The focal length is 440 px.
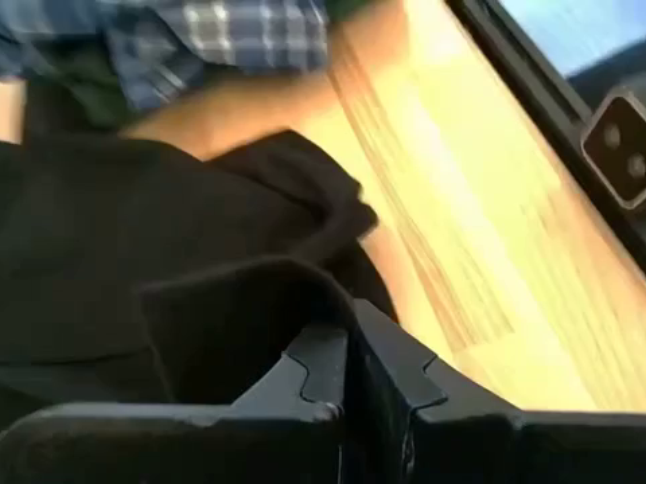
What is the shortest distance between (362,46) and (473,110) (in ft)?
0.318

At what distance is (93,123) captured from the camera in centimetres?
32.1

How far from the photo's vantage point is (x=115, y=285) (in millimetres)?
263

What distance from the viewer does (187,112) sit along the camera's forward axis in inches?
12.76

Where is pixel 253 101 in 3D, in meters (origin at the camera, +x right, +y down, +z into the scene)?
(-0.051, -0.102, 0.314)

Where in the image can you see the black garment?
[242, 316]

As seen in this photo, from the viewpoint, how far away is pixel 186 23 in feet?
0.873

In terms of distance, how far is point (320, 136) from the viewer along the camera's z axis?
0.940ft

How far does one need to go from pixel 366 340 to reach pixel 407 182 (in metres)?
0.189

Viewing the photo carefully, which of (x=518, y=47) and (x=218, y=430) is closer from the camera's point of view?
(x=218, y=430)

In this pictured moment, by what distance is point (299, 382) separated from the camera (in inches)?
2.53

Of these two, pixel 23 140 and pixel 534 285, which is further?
pixel 23 140

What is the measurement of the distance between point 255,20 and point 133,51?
8.5cm

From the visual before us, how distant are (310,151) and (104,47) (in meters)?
0.179

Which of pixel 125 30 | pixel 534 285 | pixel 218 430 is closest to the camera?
pixel 218 430

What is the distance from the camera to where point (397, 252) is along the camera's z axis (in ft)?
0.788

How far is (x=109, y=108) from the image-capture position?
1.049ft

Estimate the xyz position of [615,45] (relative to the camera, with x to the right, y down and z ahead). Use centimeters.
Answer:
(17.1, -11.5, 26.6)
